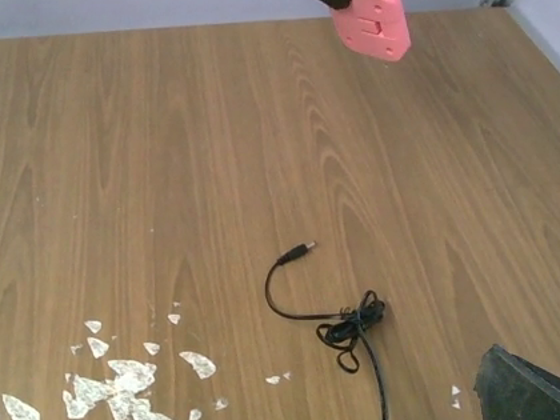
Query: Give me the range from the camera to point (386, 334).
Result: 38.7cm
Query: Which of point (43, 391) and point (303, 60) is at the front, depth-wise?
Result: Point (43, 391)
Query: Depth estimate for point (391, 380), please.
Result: 36.6cm
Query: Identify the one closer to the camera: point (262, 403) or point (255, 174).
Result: Point (262, 403)
